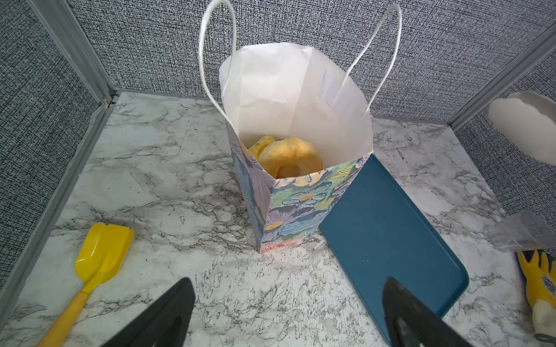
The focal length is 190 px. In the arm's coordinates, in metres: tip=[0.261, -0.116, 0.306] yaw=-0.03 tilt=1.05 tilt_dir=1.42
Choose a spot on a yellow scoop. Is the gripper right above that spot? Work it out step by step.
Yellow scoop: at (107, 242)
Spot straight below the gripper: (249, 305)
Error right in the image ≈ -0.250 m
Error up in the image ≈ 0.088 m
Image right, in the arm's axes = (cos(yaw), sin(yaw)) = (cos(-0.03), sin(-0.03)) = (1.000, -0.030)
Image up, in the arm's axes = (-sin(yaw), cos(yaw)) = (0.030, 1.000)
Move = error right × image right + error up × image up = -0.250 × (1.000, -0.030) + 0.088 × (0.030, 1.000) = (-0.247, 0.096) m
Target = tip + move = (0.261, -0.116) + (-0.247, 0.096) = (0.014, -0.020) m
Distance to move = √((-0.247)² + 0.096²) = 0.265 m
Lined up (within 0.02 m)? 0.265 ≥ 0.02, so no
